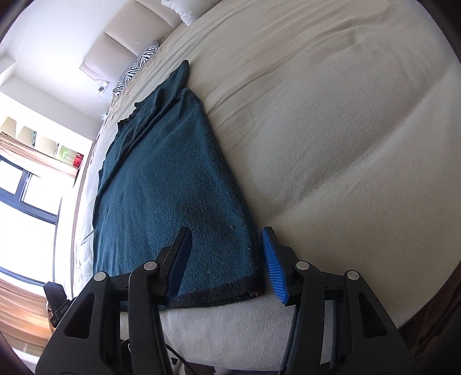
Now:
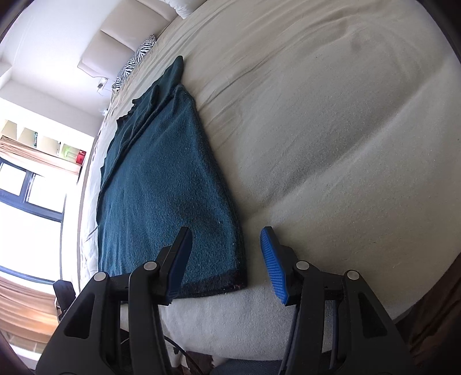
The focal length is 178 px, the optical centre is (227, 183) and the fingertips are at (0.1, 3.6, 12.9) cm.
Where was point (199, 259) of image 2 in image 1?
[208, 266]
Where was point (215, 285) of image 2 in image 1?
[228, 293]
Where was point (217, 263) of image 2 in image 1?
[230, 270]
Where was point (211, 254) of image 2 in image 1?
[223, 260]
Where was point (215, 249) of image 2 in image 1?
[227, 255]
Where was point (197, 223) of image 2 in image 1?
[207, 228]
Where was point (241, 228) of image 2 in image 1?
[257, 233]
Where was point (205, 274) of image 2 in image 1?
[216, 282]
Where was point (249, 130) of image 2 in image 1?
[262, 133]
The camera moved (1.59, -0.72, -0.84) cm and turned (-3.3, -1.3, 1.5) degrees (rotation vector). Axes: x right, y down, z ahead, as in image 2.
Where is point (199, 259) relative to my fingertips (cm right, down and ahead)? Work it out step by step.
Match in image 1: (208, 266)
Lens distortion: too large to triangulate
Depth by eye ≈ 15.7 cm
Right of the camera ≈ -2.7 cm
Down from the camera ≈ 7.2 cm
From the fingertips = (right, down, depth) - fingertips = (-2.7, 7.2, 15.7) - (0.1, 3.6, 12.9) = (-2.8, 3.6, 2.8) cm
Would the fingertips close on that exact spot? no
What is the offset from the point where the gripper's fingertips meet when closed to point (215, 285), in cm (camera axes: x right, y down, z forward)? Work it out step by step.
Match in image 1: (228, 293)
Lens distortion: noticeable, but triangulation still works here
Corrected for the turn = (228, 293) rotated by (3.3, 1.3, -1.5) degrees = (235, 279)
Shift in x = 235 - 215 = 20 px
Pixels from centre = 235 - 227 = 8 px
Depth = (focal length · move right - pixels from centre · move ahead) / shift = (178 · 1.59 - 8 · (-0.84)) / 20 = (283.02 - (-6.72)) / 20 = 289.74 / 20 = 14.5 cm
Right of the camera ≈ -1.1 cm
Down from the camera ≈ 9.3 cm
From the fingertips = (right, down, depth) - fingertips = (-1.1, 9.3, 14.5) - (0.1, 3.6, 12.9) = (-1.2, 5.7, 1.6) cm
Would the fingertips close on that exact spot? no
